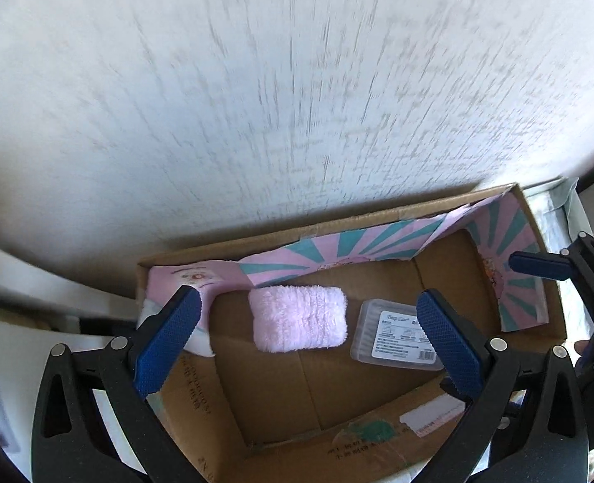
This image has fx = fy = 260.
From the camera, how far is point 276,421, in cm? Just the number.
20.5
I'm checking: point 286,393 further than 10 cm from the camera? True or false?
true
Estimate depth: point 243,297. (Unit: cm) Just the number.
24.1
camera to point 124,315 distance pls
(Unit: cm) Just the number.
19.5
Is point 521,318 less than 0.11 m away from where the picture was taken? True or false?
false
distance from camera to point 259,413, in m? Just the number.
0.208
